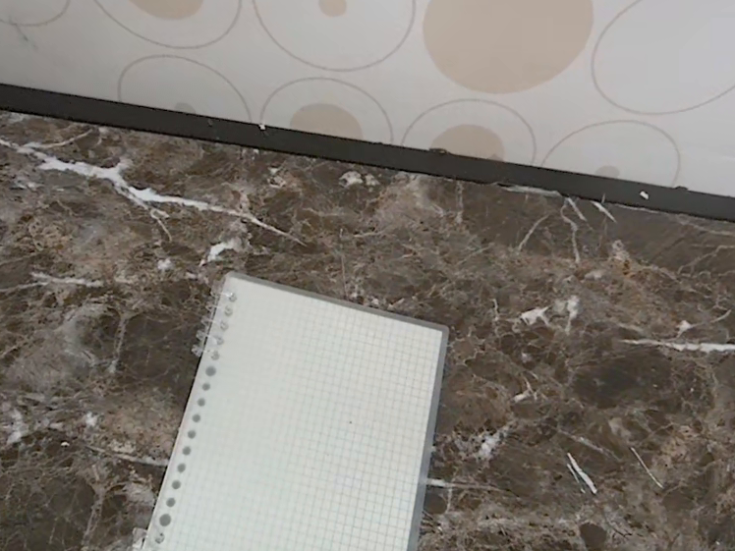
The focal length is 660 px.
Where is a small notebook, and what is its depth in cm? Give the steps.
Position in the image: (291, 491)
Opposite edges: (170, 459), (421, 523)
Span in pixels = √((421 - 170)² + (523 - 459)²) = 259 px
Actual span ≈ 15.1 cm
Depth = focal length × actual span / span in pixels = 660 × 15.1 / 259 = 38.5 cm
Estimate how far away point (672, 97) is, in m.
0.454
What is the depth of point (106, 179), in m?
0.469
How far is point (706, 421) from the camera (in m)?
0.427
